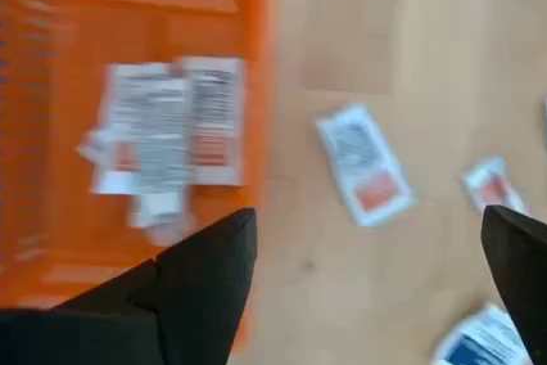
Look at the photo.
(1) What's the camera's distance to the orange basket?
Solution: 18.7 cm
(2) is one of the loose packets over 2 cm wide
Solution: yes
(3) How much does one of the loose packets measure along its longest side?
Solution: 6.3 cm
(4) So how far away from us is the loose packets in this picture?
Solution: 21.8 cm
